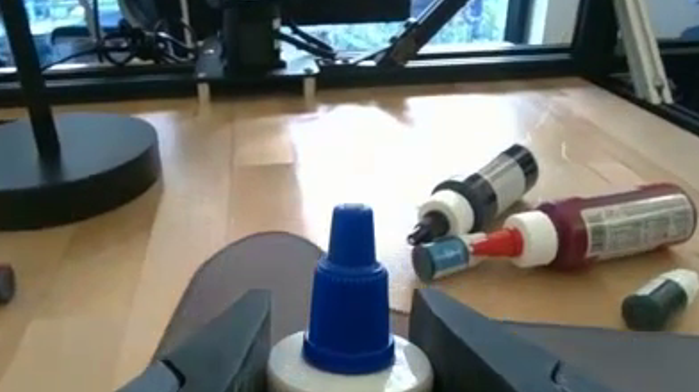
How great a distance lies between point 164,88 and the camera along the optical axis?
601 millimetres

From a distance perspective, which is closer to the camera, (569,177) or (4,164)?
(4,164)

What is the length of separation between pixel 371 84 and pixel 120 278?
40.2 cm

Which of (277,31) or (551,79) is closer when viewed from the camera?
(277,31)

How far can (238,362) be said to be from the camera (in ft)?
0.232

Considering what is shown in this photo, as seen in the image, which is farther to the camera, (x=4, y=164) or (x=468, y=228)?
(x=4, y=164)

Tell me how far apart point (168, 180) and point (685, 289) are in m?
0.324

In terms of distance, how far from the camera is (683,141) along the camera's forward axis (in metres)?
0.497

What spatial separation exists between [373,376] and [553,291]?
0.231 metres

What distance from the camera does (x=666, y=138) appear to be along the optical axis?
505mm

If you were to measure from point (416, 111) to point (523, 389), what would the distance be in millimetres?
509

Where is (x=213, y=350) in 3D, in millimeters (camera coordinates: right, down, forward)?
(-18, 21, 75)

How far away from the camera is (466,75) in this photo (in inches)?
25.60

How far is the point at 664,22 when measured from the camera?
336.3 cm

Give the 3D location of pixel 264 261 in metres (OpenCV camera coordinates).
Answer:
(-0.047, 0.036, 0.312)

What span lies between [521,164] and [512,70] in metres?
0.322

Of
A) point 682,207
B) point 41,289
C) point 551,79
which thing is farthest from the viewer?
point 551,79

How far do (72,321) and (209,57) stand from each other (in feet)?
1.437

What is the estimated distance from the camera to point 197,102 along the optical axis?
588 mm

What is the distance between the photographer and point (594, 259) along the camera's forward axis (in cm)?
30.8

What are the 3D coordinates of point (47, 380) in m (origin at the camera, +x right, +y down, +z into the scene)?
(-0.129, 0.079, 0.232)

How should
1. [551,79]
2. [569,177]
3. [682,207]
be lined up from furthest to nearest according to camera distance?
[551,79] → [569,177] → [682,207]

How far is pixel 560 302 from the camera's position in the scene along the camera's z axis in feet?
0.961
